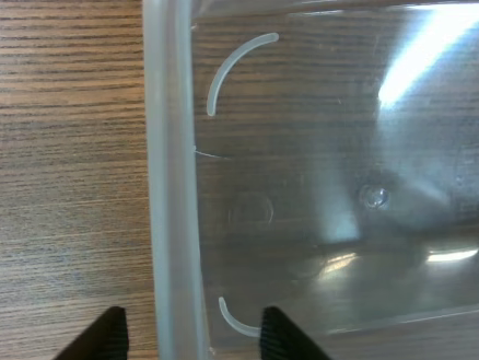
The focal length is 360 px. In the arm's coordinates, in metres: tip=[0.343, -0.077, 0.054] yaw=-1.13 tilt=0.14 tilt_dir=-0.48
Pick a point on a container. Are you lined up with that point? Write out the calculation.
Container: pixel (346, 114)
Spot straight below the gripper: (177, 218)
Offset right in the image ≈ 0.072 m
Offset up in the image ≈ 0.045 m
Image right, in the arm's axes = (cos(yaw), sin(yaw)) = (cos(-1.13), sin(-1.13)) = (0.427, -0.904)
Image up, in the arm's axes = (-sin(yaw), cos(yaw)) = (0.904, 0.427)
Move = offset right × image right + offset up × image up = 0.072 × (0.427, -0.904) + 0.045 × (0.904, 0.427) = (0.071, -0.046) m
Target = tip + move = (0.343, -0.077) + (0.071, -0.046) = (0.414, -0.123) m
Distance to move = √(0.071² + (-0.046)²) = 0.085 m
Lined up (within 0.02 m)? 0.085 ≥ 0.02, so no
